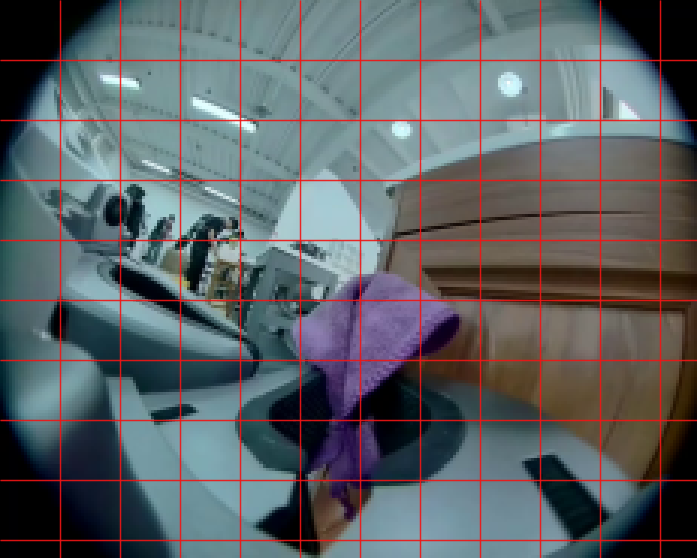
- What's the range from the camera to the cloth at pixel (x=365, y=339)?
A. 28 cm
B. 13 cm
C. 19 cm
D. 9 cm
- D
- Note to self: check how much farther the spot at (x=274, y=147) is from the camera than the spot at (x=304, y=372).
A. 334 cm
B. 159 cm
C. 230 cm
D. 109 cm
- C
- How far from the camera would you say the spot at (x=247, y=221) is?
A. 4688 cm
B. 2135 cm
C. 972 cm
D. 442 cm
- D
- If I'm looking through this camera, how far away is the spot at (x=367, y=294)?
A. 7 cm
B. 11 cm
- B
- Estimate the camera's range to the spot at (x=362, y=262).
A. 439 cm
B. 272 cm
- A
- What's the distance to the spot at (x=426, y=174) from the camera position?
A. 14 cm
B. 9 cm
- A
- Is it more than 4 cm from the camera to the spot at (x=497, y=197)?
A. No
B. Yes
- B
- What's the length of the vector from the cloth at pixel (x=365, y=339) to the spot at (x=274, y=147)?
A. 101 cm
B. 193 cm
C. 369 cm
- C
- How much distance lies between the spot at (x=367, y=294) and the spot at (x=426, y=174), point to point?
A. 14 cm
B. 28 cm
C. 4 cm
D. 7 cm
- A
